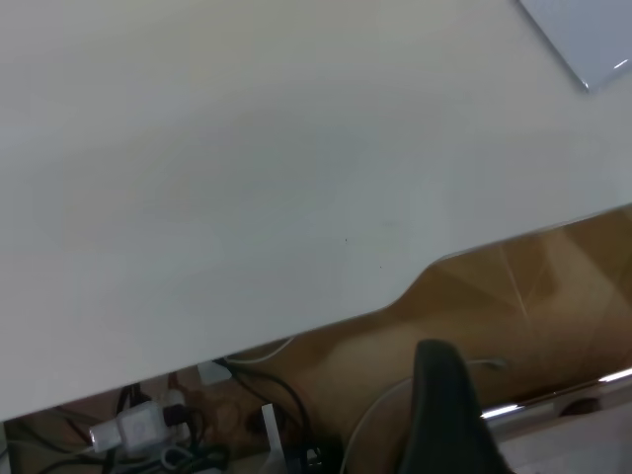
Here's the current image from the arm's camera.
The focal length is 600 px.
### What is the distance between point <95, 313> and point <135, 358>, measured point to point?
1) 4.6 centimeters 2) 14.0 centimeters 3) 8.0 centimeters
1)

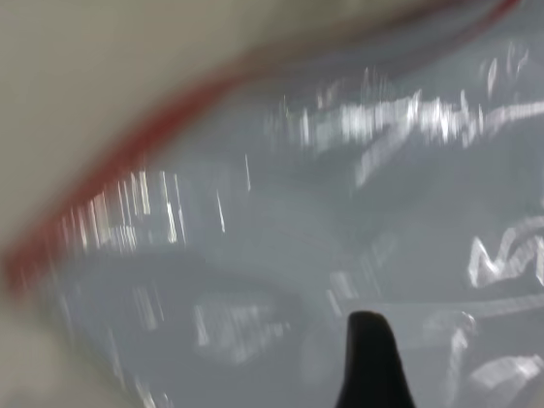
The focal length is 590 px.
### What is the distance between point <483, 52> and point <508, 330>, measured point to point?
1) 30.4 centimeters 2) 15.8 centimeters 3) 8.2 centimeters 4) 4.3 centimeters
2)

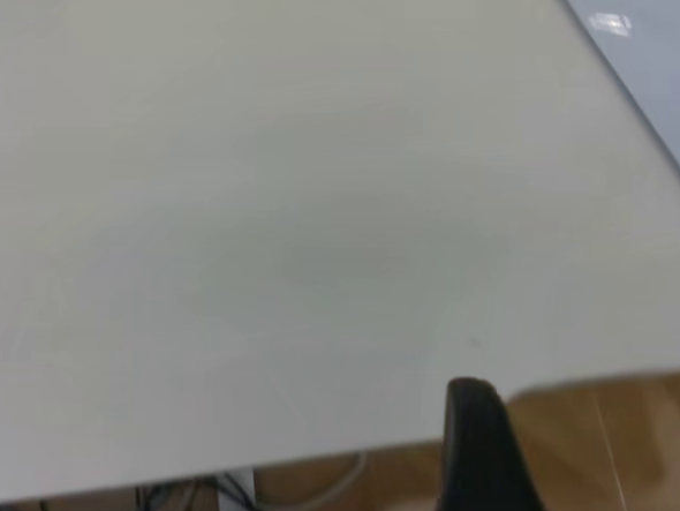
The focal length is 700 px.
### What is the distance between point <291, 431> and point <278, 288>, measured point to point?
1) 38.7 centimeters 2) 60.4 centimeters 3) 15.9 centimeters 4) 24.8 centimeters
1)

